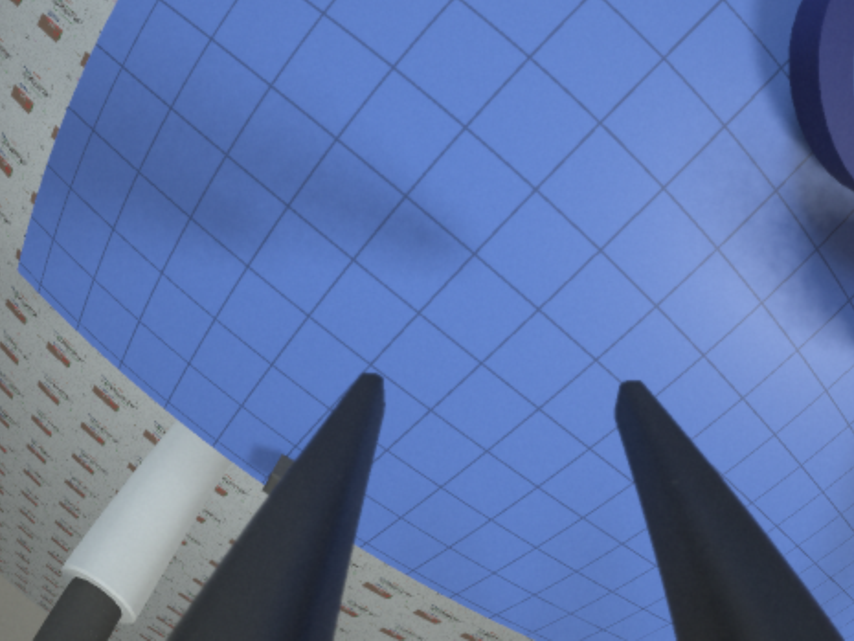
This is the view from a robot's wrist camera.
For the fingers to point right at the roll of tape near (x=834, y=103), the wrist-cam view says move up.
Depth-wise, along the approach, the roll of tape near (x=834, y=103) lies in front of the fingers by 4.5 cm.
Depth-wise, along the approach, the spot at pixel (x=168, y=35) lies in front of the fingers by 8.5 cm.
